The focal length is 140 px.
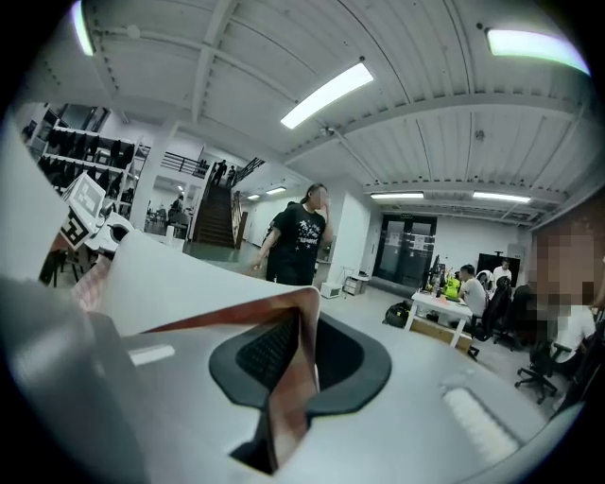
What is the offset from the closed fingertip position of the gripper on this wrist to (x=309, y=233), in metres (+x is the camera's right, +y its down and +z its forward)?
(0.054, -0.091, 1.096)

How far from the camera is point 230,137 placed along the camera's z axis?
2.216m

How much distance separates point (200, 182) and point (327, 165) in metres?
6.931

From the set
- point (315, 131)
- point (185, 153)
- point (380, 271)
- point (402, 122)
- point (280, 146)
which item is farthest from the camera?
point (185, 153)

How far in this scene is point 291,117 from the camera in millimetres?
1382

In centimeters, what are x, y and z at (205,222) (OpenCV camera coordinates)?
(-344.5, -51.8, 440.0)

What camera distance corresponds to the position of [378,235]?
15.591 feet

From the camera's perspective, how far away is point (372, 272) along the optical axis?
4.767m

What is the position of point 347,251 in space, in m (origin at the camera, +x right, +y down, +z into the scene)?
(1.078, 0.361, 3.438)

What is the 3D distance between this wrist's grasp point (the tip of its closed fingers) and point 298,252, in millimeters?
1078

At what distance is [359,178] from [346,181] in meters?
0.392

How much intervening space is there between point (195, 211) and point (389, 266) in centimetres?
640.1

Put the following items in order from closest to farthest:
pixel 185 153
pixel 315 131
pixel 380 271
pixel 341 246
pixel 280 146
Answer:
pixel 315 131 < pixel 280 146 < pixel 341 246 < pixel 380 271 < pixel 185 153

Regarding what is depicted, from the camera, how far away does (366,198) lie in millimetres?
3754

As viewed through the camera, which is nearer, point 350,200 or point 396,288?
point 350,200

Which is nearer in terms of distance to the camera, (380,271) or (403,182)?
(403,182)

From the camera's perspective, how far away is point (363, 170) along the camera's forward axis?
9.376 feet

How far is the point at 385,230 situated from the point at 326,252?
2880 millimetres

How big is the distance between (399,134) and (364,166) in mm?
1131

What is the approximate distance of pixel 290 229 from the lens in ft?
3.857

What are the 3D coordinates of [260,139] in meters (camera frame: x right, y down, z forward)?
(-0.880, -1.982, 2.483)

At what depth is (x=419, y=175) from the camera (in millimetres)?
2307

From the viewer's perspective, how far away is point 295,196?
4.472m

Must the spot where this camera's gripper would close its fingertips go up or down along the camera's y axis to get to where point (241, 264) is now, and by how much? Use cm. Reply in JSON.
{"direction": "down", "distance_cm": 52.4}

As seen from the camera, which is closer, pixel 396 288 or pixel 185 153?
pixel 396 288

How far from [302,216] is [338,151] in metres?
2.015

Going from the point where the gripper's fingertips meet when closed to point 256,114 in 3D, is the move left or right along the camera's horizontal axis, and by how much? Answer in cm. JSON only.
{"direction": "left", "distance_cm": 75.2}
